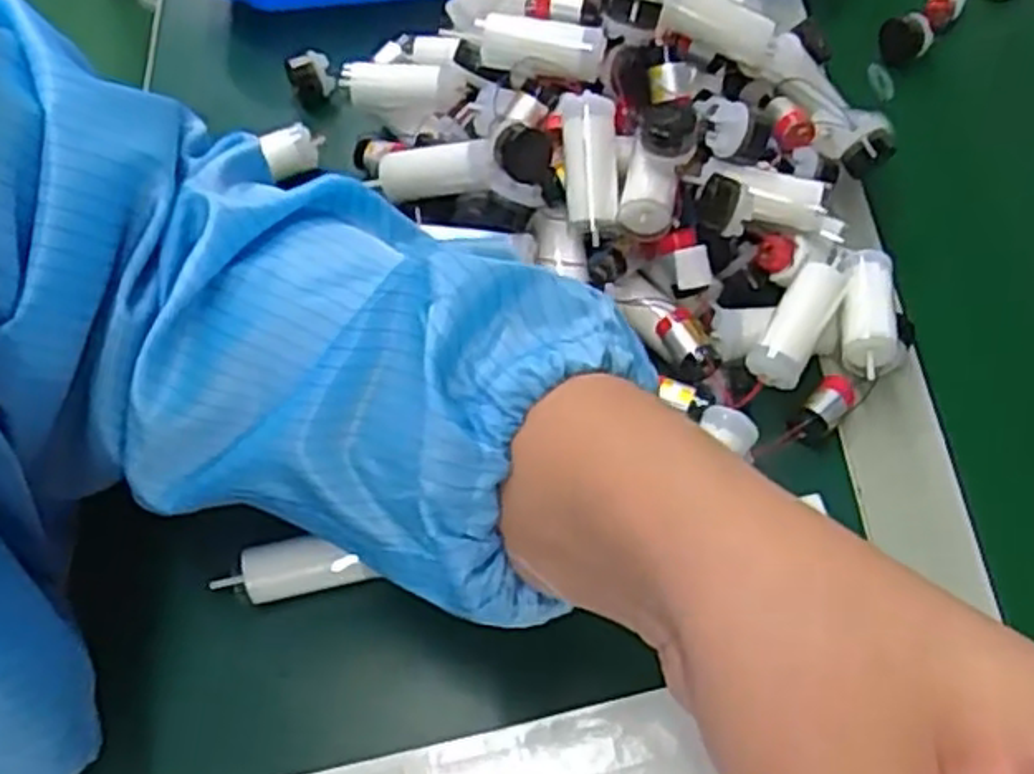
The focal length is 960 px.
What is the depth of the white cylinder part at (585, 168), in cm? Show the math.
Edges: (585, 92), (597, 244)
Physical span ≈ 5.8 cm
Span in pixels = √((597 - 585)² + (244 - 92)²) = 152 px
Depth = focal length × physical span / span in pixels = 960 × 5.8 / 152 = 36.6 cm
